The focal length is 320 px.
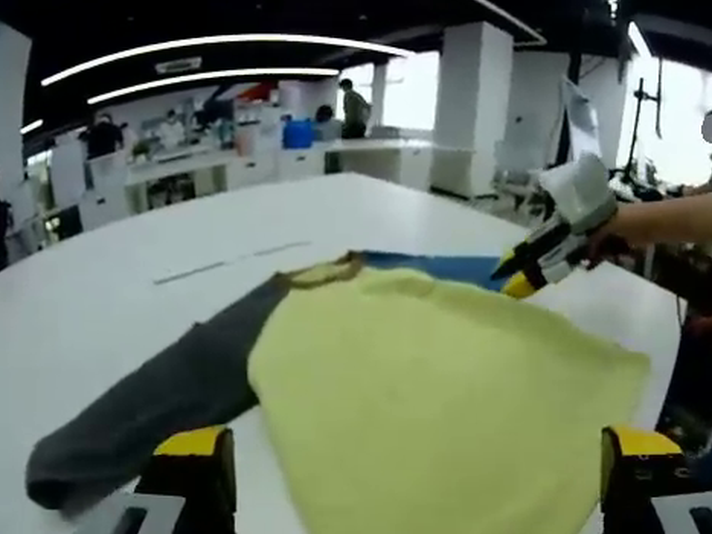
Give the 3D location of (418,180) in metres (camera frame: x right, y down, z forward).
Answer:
(0.618, -0.892, 3.213)

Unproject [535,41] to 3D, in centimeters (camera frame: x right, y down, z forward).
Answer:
(246.7, -353.4, 347.7)

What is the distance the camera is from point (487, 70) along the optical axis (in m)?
3.504

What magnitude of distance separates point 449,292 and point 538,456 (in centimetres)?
24.2

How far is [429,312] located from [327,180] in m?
0.849

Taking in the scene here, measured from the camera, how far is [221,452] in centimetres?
8.5

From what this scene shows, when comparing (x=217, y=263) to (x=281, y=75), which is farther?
(x=281, y=75)

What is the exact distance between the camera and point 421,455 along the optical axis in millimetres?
198

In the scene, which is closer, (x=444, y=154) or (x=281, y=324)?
(x=281, y=324)

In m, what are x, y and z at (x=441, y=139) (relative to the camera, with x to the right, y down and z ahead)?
(1.141, -1.830, 4.249)

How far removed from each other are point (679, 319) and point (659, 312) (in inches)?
1.67

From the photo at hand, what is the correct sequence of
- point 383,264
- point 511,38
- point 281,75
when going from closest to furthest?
point 383,264
point 511,38
point 281,75

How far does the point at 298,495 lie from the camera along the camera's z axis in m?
0.172

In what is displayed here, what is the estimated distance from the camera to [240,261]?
0.509m

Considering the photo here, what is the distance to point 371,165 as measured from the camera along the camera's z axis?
10.916 feet

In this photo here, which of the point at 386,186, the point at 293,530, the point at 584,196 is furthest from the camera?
the point at 386,186

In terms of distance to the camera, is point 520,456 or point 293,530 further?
point 520,456

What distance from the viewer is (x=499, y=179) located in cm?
311.0

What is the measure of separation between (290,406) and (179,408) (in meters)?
0.105

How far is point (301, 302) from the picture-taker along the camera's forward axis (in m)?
0.385

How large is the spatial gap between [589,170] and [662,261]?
6.006 feet

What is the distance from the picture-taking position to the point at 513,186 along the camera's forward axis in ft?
9.672

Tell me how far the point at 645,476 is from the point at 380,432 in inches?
7.66
